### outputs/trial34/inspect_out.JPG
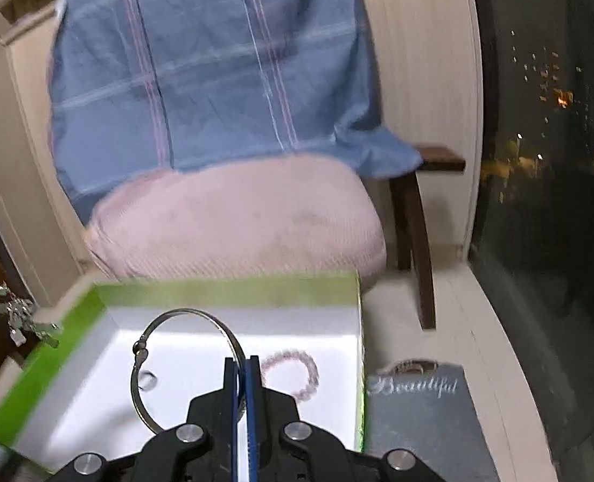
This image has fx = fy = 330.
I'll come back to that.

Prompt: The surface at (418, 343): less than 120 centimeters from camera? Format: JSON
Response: {"value": true}

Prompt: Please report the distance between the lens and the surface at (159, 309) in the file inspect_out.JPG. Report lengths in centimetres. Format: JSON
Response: {"value_cm": 30.7}

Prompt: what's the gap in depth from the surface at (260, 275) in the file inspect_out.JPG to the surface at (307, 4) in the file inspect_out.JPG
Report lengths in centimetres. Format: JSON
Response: {"value_cm": 43.3}

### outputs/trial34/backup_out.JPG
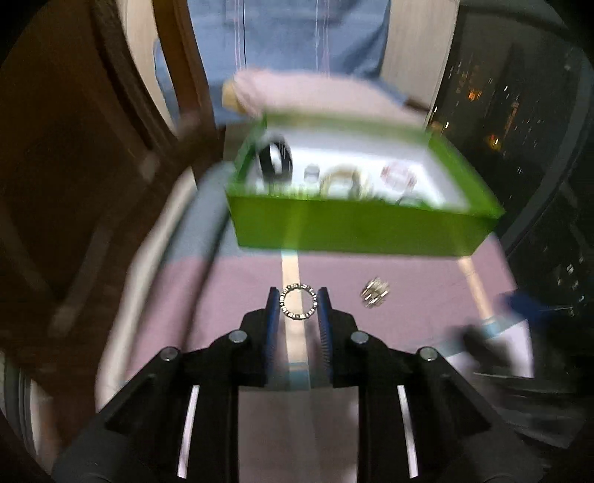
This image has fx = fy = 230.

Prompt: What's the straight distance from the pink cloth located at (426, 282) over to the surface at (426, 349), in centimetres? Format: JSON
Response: {"value_cm": 16.0}

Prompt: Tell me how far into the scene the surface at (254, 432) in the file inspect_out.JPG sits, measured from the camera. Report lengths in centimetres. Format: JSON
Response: {"value_cm": 7.6}

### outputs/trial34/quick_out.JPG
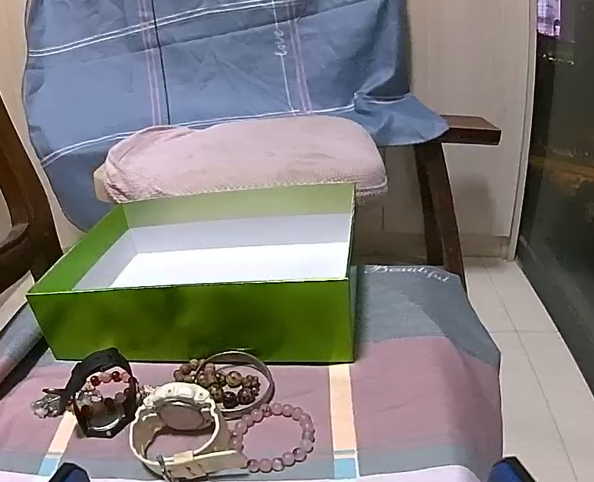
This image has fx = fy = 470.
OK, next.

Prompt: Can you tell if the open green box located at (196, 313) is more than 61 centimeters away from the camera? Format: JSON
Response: {"value": false}

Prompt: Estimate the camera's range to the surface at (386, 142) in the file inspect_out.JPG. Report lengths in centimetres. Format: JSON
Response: {"value_cm": 77.6}

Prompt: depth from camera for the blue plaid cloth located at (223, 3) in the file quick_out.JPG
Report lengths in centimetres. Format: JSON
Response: {"value_cm": 102.5}

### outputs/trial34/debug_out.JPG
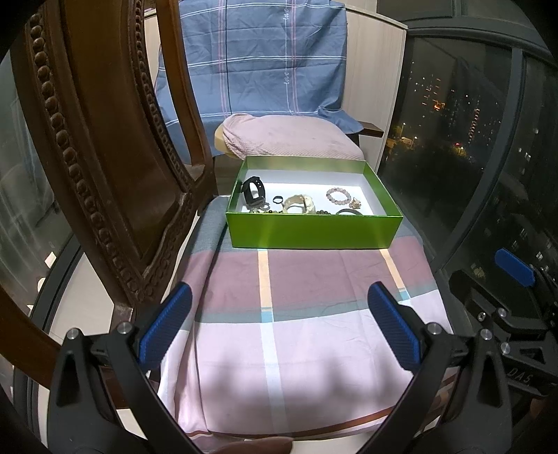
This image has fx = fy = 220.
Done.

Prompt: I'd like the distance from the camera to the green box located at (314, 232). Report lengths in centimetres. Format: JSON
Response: {"value_cm": 31.7}

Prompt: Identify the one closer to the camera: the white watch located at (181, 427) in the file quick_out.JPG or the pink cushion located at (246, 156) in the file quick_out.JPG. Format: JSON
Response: {"value": "white watch"}

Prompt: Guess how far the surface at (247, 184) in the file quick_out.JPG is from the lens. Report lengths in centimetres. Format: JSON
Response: {"value_cm": 53.0}

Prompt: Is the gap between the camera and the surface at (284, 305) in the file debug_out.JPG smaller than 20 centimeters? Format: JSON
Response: {"value": false}

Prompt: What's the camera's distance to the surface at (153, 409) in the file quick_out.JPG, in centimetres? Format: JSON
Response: {"value_cm": 28.1}

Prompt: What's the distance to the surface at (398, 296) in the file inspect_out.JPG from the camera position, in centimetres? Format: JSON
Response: {"value_cm": 99.1}

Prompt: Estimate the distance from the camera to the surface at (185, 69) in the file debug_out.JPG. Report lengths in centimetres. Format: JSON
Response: {"value_cm": 25.4}

